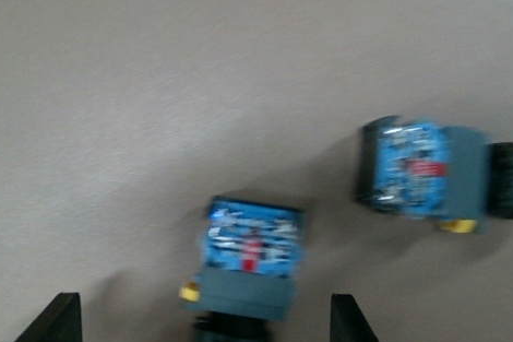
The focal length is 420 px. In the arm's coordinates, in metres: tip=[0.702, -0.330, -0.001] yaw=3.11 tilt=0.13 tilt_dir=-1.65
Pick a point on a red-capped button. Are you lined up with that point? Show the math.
Red-capped button: pixel (248, 274)
Going straight down, the gripper lands at: (207, 303)
Error right in the image ≈ 0.016 m
Error up in the image ≈ 0.014 m
Image right, in the arm's axes = (cos(yaw), sin(yaw)) = (cos(3.11), sin(3.11)) = (-1.000, 0.032)
Image up, in the arm's axes = (-sin(yaw), cos(yaw)) = (-0.032, -1.000)
Move = error right * image right + error up * image up = 0.016 * (-1.000, 0.032) + 0.014 * (-0.032, -1.000) = (-0.016, -0.013) m
Goal = tip + move = (0.702, -0.330) + (-0.016, -0.013) = (0.686, -0.343) m
Length of the move = sqrt((-0.016)^2 + (-0.013)^2) = 0.021 m
Lined up (within 0.02 m)? 0.021 >= 0.02, so no
